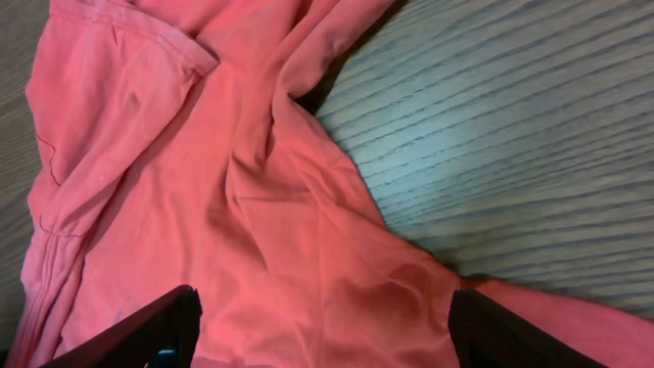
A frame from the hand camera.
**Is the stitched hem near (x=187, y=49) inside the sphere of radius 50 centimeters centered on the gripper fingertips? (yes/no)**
Yes.

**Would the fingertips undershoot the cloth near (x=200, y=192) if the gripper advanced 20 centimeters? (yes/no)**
No.

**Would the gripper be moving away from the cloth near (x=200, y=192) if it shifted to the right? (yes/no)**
Yes.

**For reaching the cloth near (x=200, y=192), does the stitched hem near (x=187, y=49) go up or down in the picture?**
Down.

